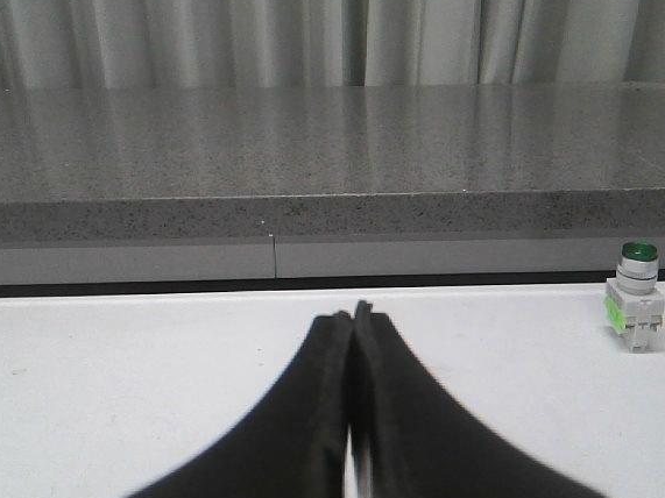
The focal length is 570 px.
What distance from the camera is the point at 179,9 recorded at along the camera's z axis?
104.3cm

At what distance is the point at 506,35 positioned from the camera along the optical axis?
1.05m

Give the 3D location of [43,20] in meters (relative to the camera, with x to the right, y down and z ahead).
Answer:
(-0.538, -0.427, 1.070)

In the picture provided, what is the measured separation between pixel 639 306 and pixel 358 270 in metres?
0.24

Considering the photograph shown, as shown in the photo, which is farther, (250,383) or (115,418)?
(250,383)

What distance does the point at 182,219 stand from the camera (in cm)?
51.9

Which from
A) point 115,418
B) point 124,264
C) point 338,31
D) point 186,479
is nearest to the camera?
point 186,479

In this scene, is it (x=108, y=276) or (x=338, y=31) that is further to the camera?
(x=338, y=31)

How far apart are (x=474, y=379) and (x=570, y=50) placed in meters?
0.93

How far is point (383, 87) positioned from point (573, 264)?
0.63m

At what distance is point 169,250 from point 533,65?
860 millimetres

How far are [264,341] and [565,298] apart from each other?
27.2 centimetres

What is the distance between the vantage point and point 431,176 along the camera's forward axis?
549mm

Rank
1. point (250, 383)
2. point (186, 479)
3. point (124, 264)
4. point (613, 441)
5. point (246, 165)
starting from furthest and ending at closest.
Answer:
point (246, 165) > point (124, 264) > point (250, 383) > point (613, 441) > point (186, 479)

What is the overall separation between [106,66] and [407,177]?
80.5 cm

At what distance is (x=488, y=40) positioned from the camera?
1066mm

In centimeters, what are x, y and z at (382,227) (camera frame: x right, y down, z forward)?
(4.6, -2.0, 51.9)

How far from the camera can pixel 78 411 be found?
1.333 feet

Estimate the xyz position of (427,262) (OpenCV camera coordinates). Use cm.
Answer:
(9.2, 1.3, 54.9)

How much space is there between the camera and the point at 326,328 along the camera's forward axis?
4.44 inches

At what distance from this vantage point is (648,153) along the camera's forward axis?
598 mm

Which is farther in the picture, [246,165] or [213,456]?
[246,165]

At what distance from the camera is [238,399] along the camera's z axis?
41.1cm
